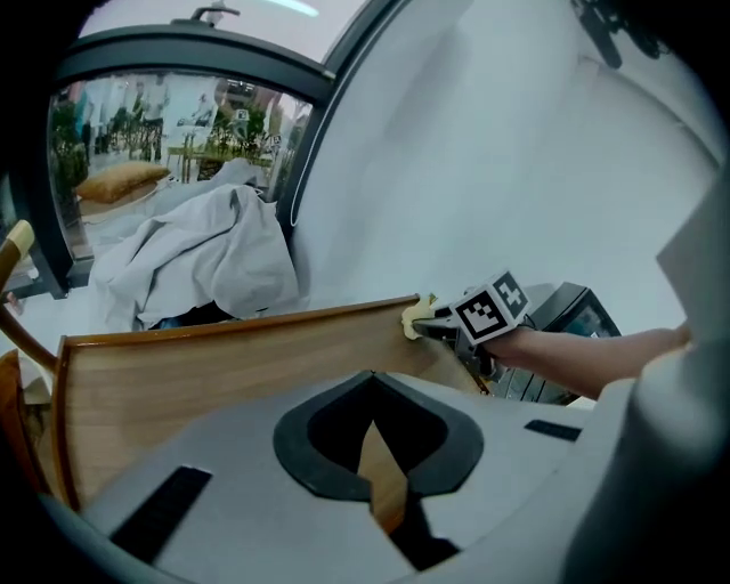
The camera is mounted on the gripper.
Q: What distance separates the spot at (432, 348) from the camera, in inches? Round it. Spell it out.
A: thirteen inches
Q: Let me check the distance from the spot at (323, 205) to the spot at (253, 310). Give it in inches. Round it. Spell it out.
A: thirteen inches
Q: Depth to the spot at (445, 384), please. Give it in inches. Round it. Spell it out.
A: eleven inches
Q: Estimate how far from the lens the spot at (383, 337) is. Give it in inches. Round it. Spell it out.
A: twelve inches
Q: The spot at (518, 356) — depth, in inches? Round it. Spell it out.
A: seven inches
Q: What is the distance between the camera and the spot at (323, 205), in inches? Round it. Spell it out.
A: seventeen inches
